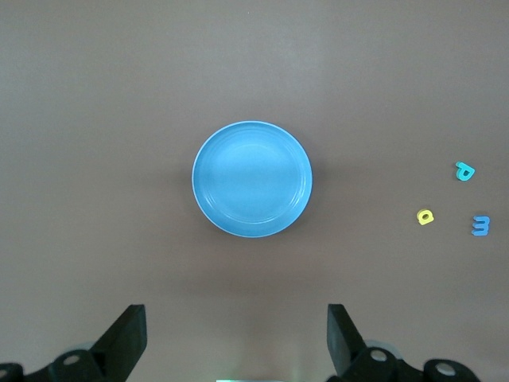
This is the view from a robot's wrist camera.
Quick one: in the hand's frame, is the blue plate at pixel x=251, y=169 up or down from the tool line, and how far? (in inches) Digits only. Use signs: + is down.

-2.9

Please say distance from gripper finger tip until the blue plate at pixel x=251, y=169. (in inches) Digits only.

14.6

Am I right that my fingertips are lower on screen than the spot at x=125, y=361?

no

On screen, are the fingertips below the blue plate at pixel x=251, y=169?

yes

